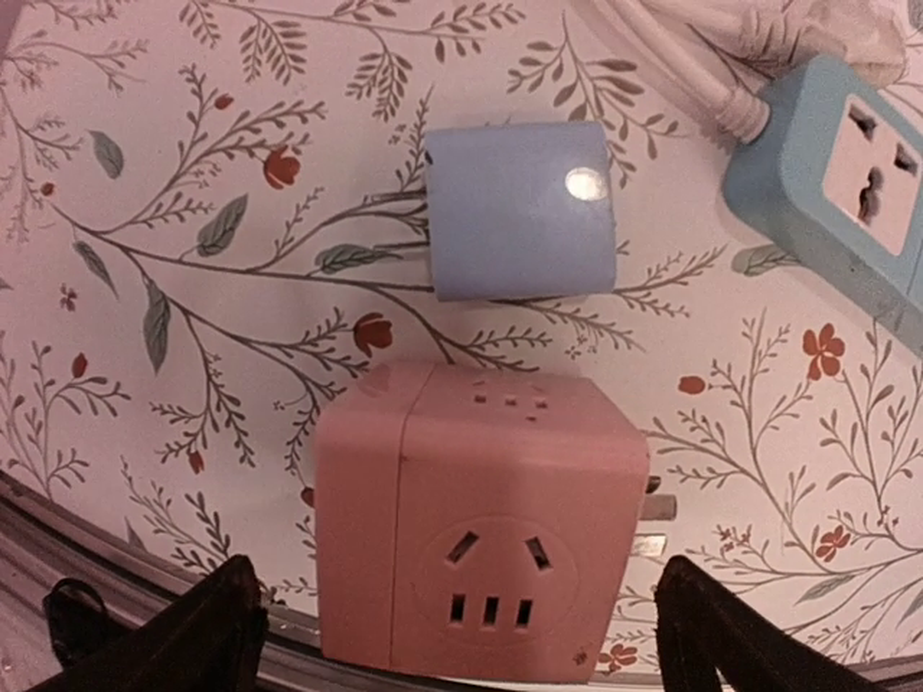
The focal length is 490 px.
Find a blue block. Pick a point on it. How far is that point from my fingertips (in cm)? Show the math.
Where the fingertips would meet: at (459, 593), depth ≈ 9.3 cm
Blue block: at (519, 209), depth ≈ 10.4 cm
Ahead = object depth − fingertip depth = 10.4 − 9.3 = 1.1 cm
Right of the fingertips ≈ 1.3 cm
Down from the fingertips ≈ -8.1 cm
Total distance = √(ahead² + right² + down²) = √(1.1² + 1.3² + (-8.1)²) = 8.3 cm
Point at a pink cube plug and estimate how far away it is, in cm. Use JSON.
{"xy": [483, 541], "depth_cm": 8.1}
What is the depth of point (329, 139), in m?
0.131
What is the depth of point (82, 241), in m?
0.141
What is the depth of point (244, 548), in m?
0.151
